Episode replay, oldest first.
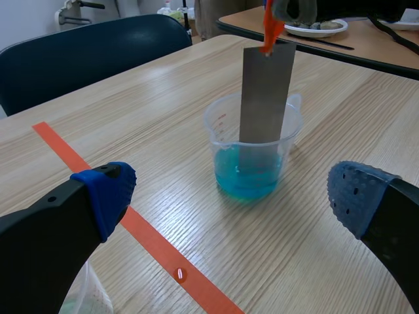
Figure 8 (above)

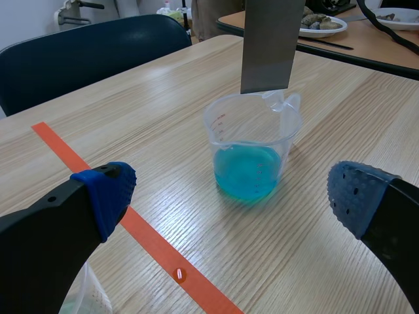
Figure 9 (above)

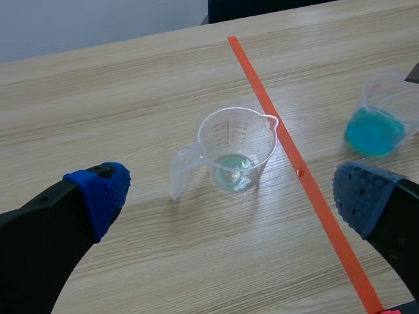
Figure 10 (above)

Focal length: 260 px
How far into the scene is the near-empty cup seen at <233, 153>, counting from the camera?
390 millimetres.
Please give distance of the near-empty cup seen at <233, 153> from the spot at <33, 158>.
317 millimetres.
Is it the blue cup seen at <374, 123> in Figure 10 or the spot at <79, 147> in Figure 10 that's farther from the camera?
The spot at <79, 147> in Figure 10.
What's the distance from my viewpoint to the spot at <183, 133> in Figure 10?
419 millimetres.
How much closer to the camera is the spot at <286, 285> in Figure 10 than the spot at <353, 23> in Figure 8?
427 millimetres.
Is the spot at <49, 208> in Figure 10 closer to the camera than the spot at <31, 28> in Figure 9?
Yes.
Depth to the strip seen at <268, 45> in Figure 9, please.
193 millimetres.
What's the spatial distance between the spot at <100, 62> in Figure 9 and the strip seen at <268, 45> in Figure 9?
470 millimetres.
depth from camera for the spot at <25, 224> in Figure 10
64 millimetres.
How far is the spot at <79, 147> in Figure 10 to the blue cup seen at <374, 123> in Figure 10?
435 millimetres.
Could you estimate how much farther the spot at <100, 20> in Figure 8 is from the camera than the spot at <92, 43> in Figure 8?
1367 millimetres.
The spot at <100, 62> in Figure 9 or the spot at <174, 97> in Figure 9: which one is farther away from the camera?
The spot at <100, 62> in Figure 9.
